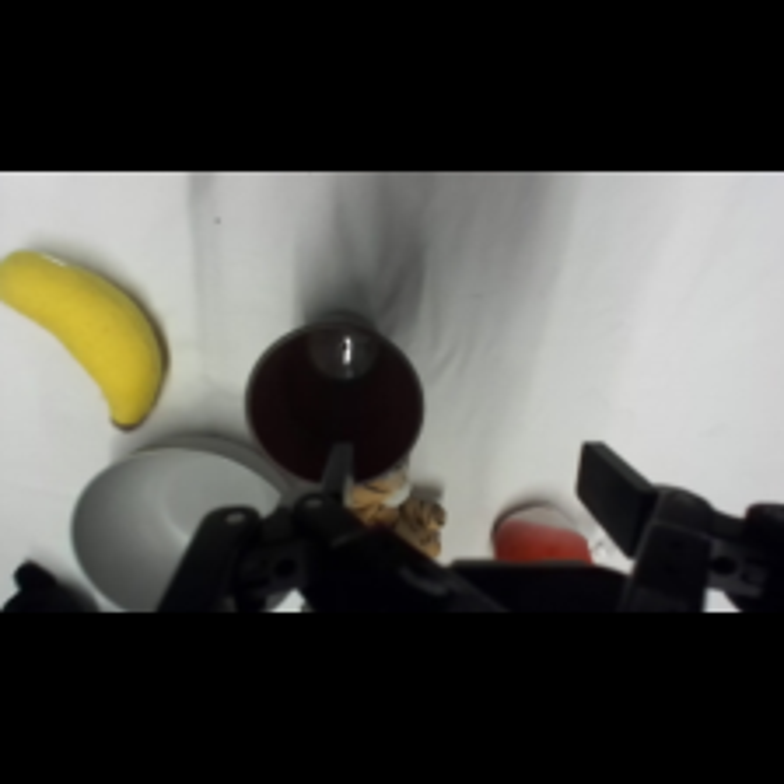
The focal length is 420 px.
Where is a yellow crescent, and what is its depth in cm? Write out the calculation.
Location: (103, 337)
Edges: (66, 345), (129, 290)
Size in pixels = sqrt((129 - 66)^2 + (345 - 290)^2) = 84 px
Real size: about 5.6 cm
Distance from the camera = focal length * real size / size in pixels = 420 * 5.6 / 84 = 28.0 cm
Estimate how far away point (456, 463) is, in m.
0.386
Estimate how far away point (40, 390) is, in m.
0.339
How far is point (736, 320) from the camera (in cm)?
35.3
